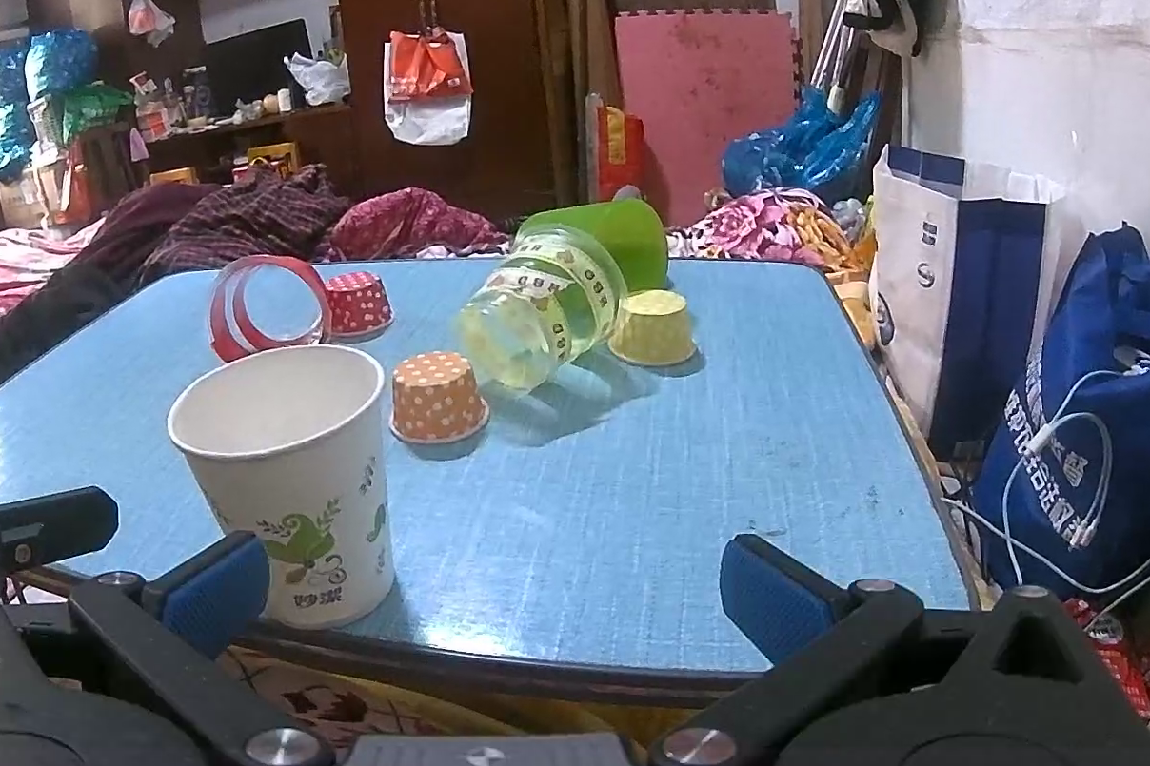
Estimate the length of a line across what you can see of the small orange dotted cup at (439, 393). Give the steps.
Real size ≈ 4.6 cm
Edges: (439, 351), (439, 443)
Size in the image = 443 − 351 = 92 px
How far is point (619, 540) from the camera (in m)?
0.261
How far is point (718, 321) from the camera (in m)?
0.425
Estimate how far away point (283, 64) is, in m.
2.790
